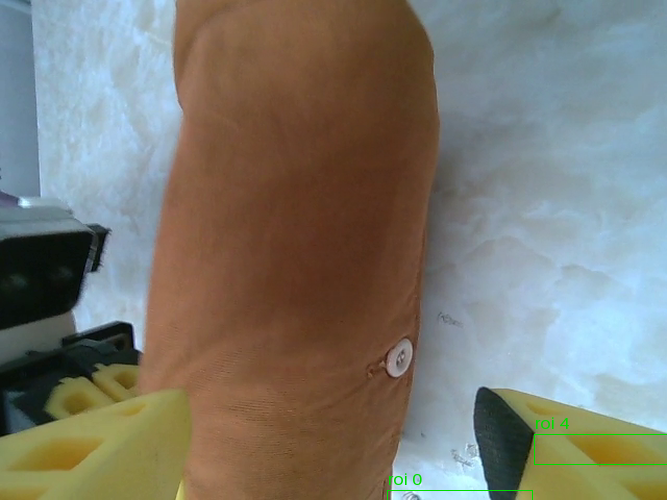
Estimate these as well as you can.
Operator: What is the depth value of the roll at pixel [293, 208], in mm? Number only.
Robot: 121
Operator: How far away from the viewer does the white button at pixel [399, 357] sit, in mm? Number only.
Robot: 150
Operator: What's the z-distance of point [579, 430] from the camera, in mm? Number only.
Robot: 70
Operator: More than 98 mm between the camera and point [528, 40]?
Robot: Yes.
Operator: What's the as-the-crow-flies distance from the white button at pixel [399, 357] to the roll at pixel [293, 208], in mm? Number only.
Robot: 69
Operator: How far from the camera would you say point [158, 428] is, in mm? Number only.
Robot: 78
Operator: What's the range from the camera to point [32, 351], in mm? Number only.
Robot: 179
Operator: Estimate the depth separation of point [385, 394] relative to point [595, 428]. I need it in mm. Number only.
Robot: 79
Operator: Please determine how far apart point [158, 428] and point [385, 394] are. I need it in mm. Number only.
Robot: 90
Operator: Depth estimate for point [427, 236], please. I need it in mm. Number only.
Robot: 229
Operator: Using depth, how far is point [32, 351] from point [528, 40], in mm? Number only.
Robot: 269
